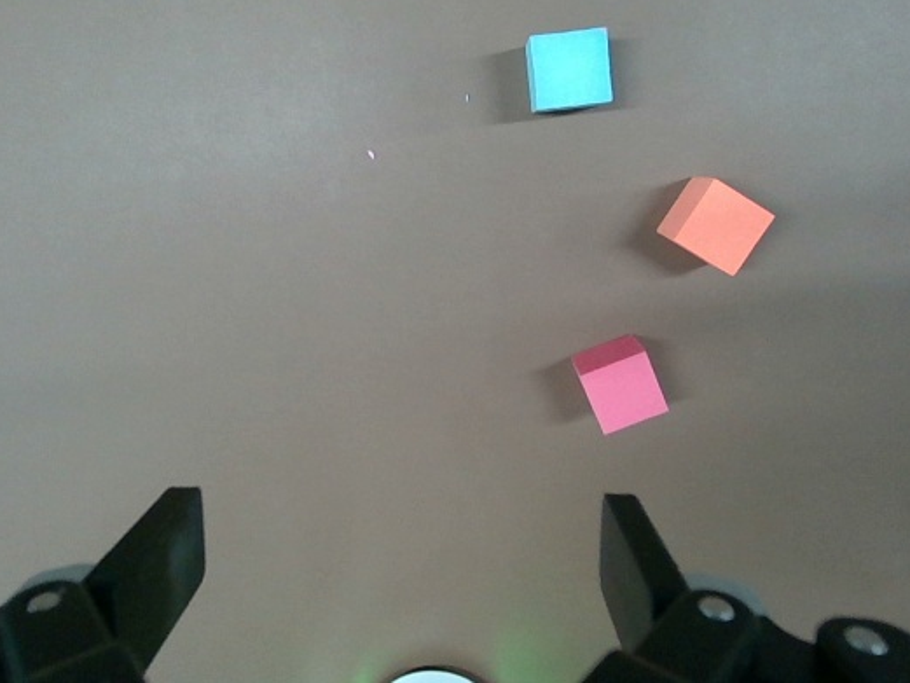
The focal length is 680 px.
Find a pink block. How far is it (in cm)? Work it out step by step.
Pixel: (617, 376)
Edge pixels: (604, 345), (635, 423)
Size in the image = sqrt((635 - 604)^2 + (423 - 345)^2) = 84 px
Actual size: about 7.4 cm
Distance from the camera = focal length * actual size / size in the image = 680 * 7.4 / 84 = 59.9 cm
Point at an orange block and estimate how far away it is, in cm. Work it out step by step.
Pixel: (713, 220)
Edge pixels: (678, 199), (753, 247)
Size in the image = sqrt((753 - 678)^2 + (247 - 199)^2) = 89 px
Actual size: about 7.4 cm
Distance from the camera = focal length * actual size / size in the image = 680 * 7.4 / 89 = 56.5 cm
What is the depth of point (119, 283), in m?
0.657
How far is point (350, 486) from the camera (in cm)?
68.4
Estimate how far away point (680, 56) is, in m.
0.593
